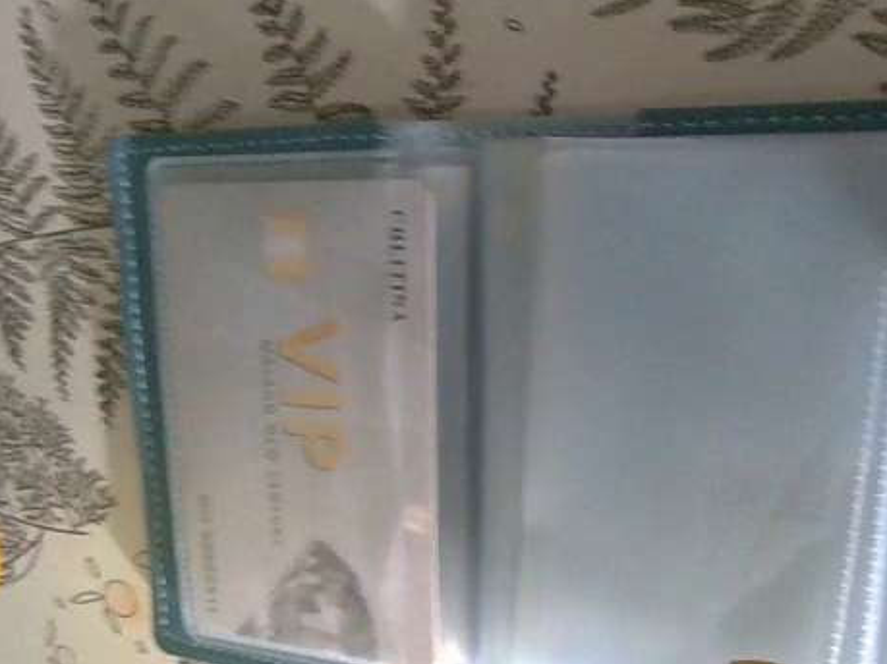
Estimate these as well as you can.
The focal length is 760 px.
Question: To drag the pale credit card at pixel (296,286) away from the centre of the photo, which way should it be pulled, right or left?
Answer: left

Question: If someone subtracted the length of the pale credit card at pixel (296,286) from the length of the teal card holder at pixel (739,350) and got a negative number, did they make an error?
Answer: yes

